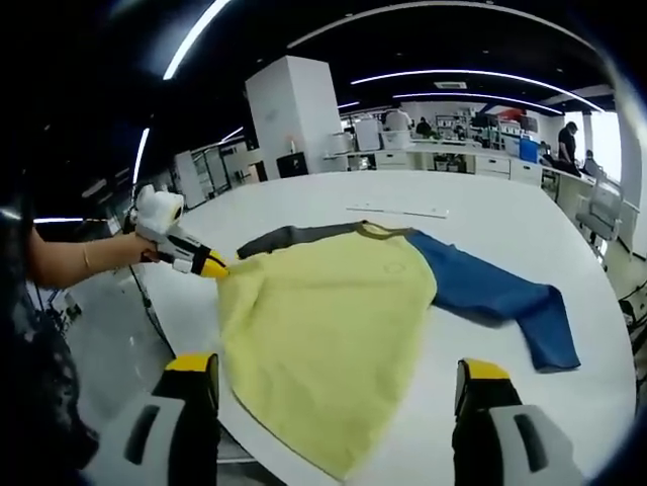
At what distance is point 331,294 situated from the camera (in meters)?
0.32

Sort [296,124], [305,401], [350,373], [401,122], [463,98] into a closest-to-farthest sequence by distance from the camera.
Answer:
1. [305,401]
2. [350,373]
3. [296,124]
4. [401,122]
5. [463,98]

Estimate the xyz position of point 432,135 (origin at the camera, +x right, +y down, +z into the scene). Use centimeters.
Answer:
(246.3, -311.5, 425.4)

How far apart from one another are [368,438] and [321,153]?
124.65 inches

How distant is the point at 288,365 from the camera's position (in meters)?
0.22

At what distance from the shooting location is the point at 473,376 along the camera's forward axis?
0.07 m

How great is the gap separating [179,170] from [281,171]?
440.1 cm

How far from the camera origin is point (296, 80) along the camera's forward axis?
84.14 inches

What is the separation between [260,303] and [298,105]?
2.93 metres

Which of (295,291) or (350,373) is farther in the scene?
(295,291)

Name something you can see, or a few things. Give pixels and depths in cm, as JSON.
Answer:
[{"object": "blue sleeve", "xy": [495, 299], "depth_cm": 22.1}, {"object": "thin pale strip", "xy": [394, 210], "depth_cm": 55.9}]

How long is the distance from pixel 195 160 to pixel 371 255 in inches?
269.58

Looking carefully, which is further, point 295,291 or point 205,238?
point 205,238

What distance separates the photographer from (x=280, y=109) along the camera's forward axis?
7.961 ft

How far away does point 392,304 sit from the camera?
27.2 cm

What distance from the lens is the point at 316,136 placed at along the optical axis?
8.756 ft

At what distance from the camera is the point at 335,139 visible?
2449 mm

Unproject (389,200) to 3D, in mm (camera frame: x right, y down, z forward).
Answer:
(175, -184, 632)
